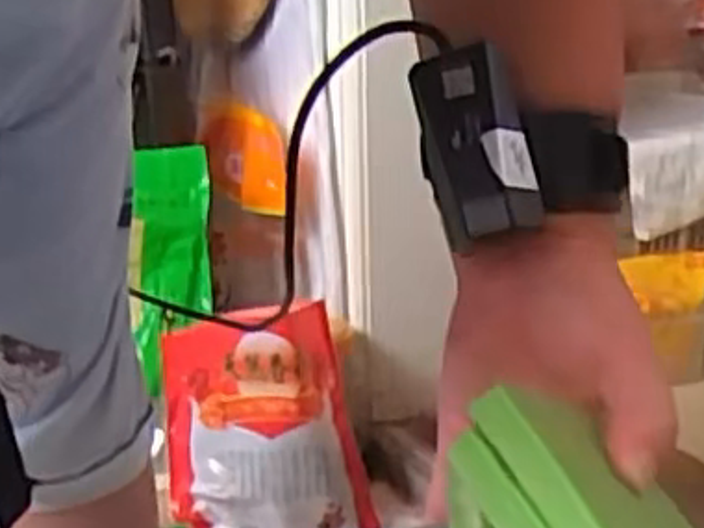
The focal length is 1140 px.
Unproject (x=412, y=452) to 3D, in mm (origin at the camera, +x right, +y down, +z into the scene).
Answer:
(73, 228, 1377)

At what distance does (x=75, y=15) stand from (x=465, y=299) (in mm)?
268

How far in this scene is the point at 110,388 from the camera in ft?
2.43

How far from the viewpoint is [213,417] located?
119.3 cm

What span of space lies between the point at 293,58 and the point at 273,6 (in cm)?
7.9

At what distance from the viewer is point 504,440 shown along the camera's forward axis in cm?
33.3

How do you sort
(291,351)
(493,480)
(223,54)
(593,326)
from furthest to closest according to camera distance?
(223,54) > (291,351) > (593,326) > (493,480)

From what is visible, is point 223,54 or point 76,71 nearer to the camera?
point 76,71

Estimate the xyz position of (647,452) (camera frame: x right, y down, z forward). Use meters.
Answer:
(0.090, 0.058, 0.348)

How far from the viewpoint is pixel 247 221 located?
153.1 centimetres

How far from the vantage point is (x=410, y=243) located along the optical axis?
1394 millimetres

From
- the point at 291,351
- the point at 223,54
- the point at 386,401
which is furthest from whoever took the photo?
the point at 223,54

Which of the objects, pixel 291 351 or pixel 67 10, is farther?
pixel 291 351

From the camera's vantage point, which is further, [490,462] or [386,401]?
[386,401]

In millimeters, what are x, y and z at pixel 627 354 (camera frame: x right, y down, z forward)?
(91, 30, 376)

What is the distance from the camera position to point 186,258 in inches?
52.09

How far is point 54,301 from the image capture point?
0.68 metres

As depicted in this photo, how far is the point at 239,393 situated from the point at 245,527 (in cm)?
14.5

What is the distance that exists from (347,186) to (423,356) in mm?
228

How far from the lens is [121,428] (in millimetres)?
750

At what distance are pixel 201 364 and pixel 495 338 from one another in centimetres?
83.5

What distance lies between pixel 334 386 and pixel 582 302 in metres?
0.85

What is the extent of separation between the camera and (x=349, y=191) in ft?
4.55
